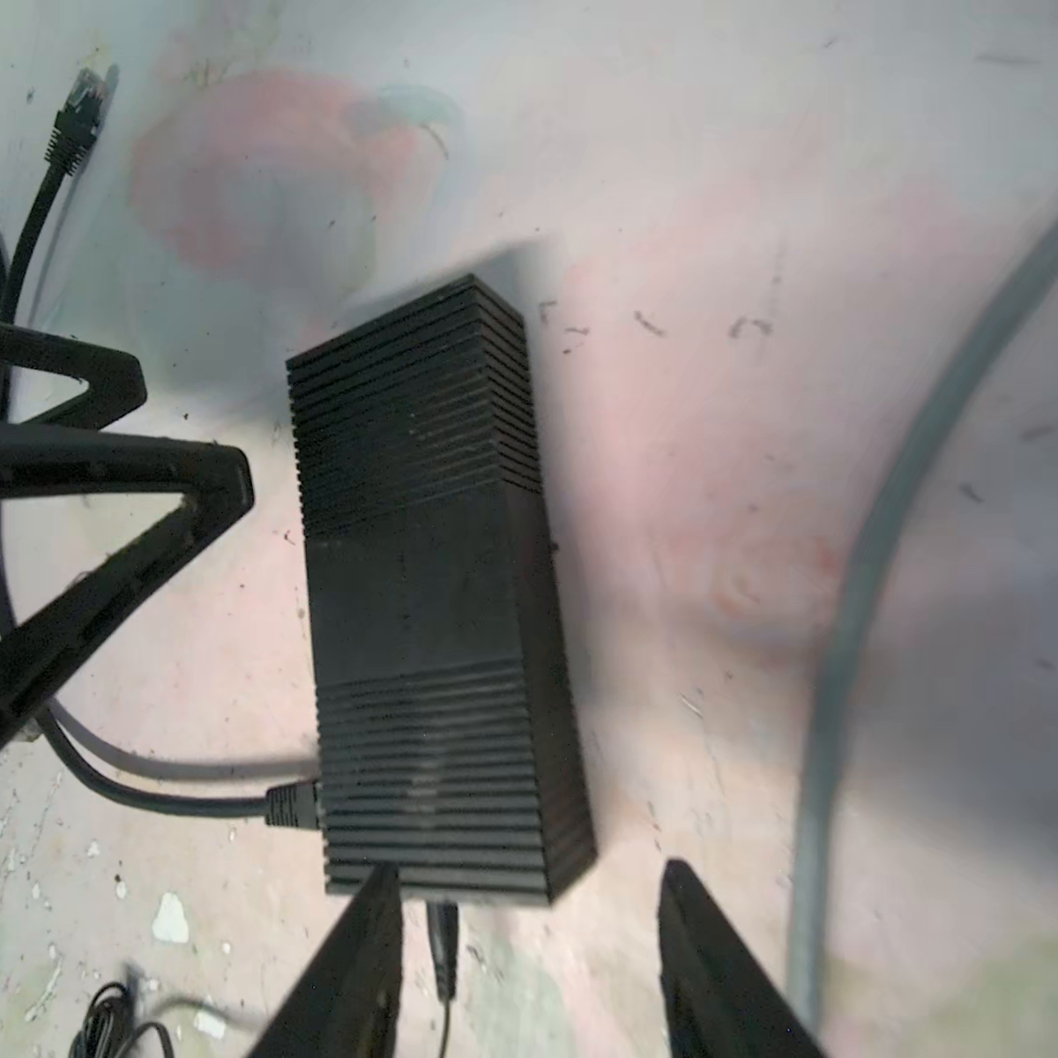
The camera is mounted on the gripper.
- farther of the black plug at pixel [293, 805] and the loose plug at pixel [79, 100]: The loose plug
- required jaw opening for the switch: 6.9 cm
- depth to the switch: 14.9 cm
